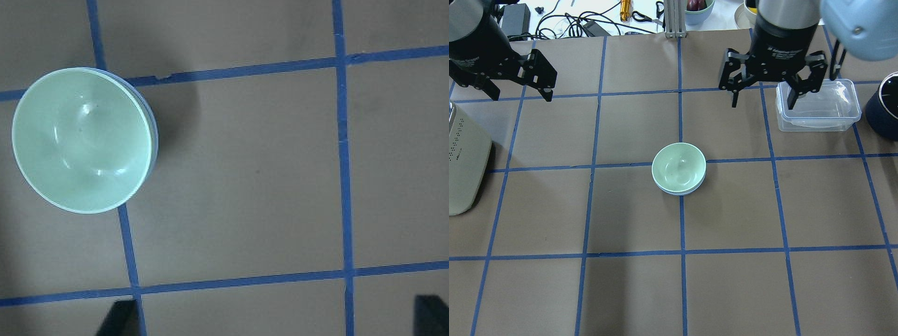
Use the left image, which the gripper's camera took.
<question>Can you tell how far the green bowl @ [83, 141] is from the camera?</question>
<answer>approximately 47.9 cm</answer>
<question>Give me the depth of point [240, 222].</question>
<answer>approximately 50.6 cm</answer>
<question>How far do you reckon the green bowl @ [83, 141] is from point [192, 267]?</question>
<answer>approximately 18.6 cm</answer>
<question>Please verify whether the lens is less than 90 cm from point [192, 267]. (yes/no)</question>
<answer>yes</answer>
